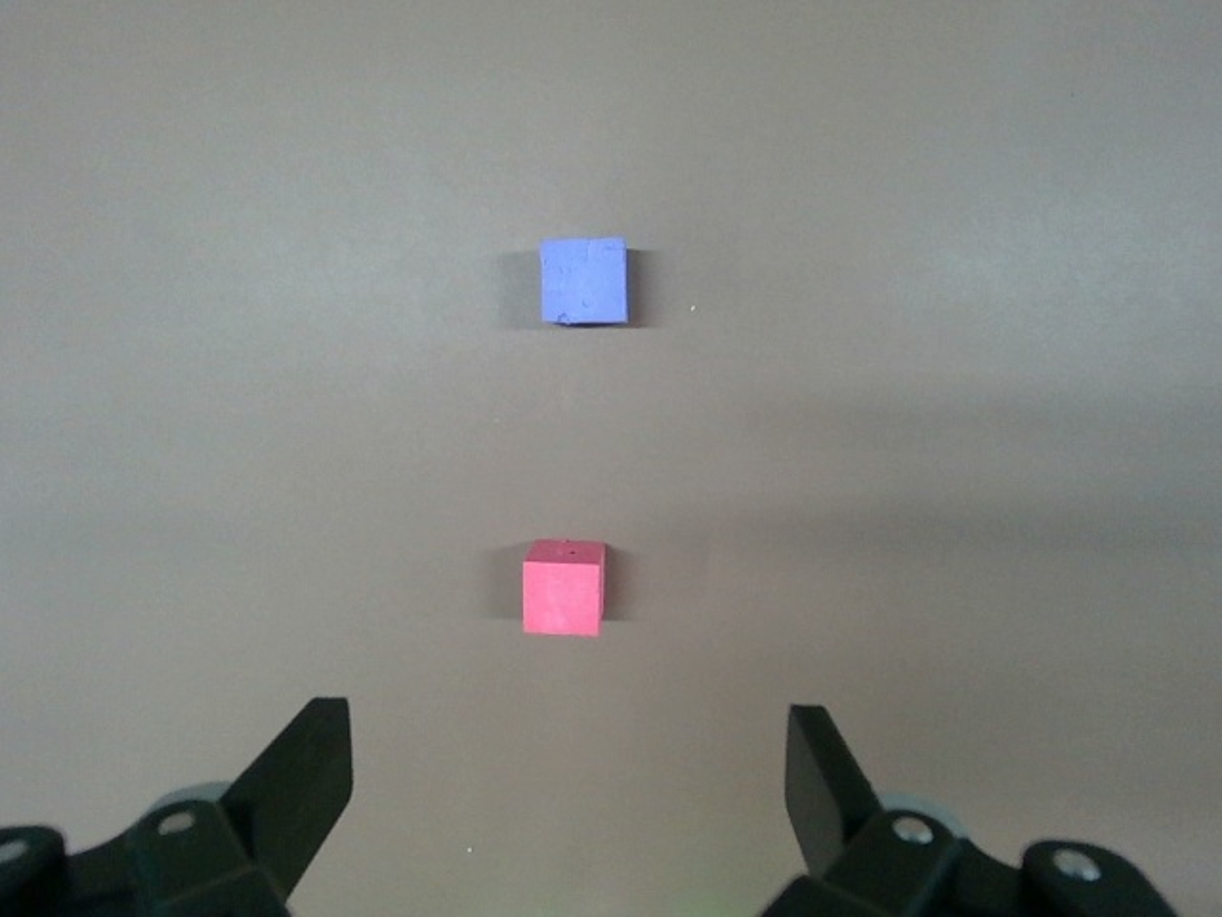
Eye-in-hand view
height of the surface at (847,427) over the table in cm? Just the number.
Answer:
0.0
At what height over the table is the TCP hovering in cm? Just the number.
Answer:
45.8
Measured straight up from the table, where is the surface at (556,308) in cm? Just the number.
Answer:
5.8
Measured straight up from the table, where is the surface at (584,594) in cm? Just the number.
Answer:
5.7
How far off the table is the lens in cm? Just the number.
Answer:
60.7
